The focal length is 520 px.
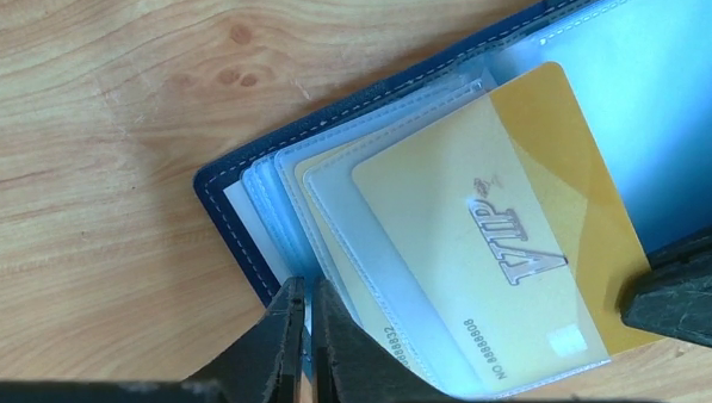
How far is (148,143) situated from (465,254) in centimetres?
8.8

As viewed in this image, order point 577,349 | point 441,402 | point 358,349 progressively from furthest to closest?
point 577,349
point 358,349
point 441,402

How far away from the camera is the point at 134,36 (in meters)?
0.122

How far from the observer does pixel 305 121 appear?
0.448ft

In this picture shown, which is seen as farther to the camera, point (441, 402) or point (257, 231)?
point (257, 231)

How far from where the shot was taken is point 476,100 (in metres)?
0.123

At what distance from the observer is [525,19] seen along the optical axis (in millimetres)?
140

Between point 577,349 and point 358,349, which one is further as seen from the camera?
point 577,349

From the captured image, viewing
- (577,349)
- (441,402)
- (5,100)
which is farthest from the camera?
(577,349)

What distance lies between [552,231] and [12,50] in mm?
138

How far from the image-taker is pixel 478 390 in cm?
15.6

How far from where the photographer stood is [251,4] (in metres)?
0.127

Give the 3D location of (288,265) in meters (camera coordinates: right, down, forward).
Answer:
(-0.019, 0.018, 0.141)

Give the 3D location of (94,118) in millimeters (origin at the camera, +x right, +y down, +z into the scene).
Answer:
(-66, -21, 125)

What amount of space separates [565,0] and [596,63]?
2.0 cm

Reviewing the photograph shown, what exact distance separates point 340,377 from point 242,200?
0.228ft

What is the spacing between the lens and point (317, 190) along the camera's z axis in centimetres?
13.3

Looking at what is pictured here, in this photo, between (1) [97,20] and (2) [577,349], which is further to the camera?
(2) [577,349]

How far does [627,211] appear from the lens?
0.131 meters

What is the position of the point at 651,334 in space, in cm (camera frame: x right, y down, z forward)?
(7.9, 3.6, 14.2)

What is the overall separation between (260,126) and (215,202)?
2.3 cm

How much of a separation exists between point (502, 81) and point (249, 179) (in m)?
0.068

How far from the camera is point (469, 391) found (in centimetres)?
15.7
